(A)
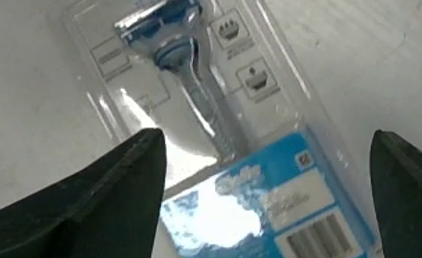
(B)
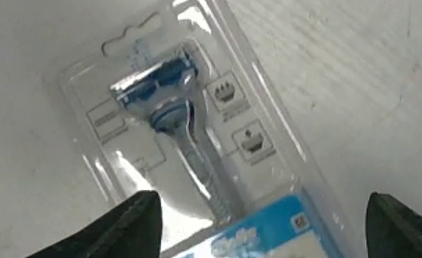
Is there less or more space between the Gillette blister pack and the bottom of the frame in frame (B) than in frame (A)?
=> Less
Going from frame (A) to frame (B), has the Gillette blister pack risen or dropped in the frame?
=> Dropped
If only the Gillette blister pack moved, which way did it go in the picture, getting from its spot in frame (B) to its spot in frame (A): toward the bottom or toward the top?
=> Toward the top
